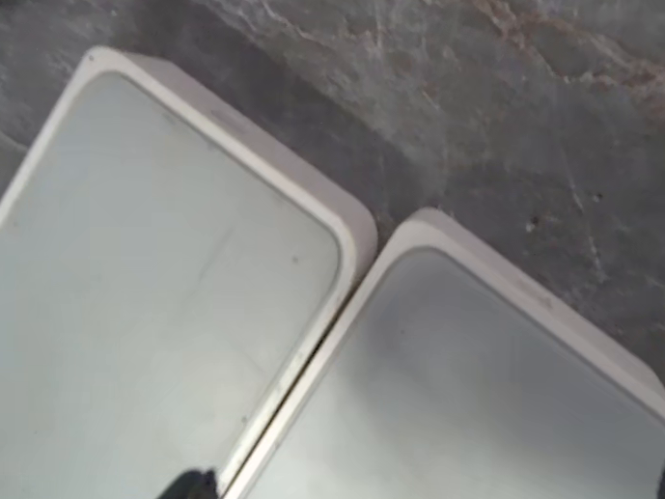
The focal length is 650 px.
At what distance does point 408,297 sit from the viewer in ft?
0.424

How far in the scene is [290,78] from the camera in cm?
15.0

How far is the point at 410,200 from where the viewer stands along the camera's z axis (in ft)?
0.483

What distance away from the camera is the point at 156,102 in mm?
136

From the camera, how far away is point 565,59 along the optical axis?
0.433 ft

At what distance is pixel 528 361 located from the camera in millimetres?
125

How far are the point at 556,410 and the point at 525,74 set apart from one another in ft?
0.213

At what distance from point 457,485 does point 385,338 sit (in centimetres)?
3.0

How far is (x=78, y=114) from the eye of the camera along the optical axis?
0.463 ft

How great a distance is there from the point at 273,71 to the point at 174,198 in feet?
0.117

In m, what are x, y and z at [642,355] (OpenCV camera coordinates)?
(0.068, 0.022, 0.139)

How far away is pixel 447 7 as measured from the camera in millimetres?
137

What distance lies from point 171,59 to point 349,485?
3.81 inches

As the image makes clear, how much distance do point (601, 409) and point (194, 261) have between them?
0.084 metres

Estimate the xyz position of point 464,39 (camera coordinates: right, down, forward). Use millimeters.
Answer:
(30, -44, 137)

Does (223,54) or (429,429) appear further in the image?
(223,54)

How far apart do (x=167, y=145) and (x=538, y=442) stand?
0.091m

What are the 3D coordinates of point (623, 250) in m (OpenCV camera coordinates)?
(0.064, 0.000, 0.136)

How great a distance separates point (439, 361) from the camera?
5.12 inches
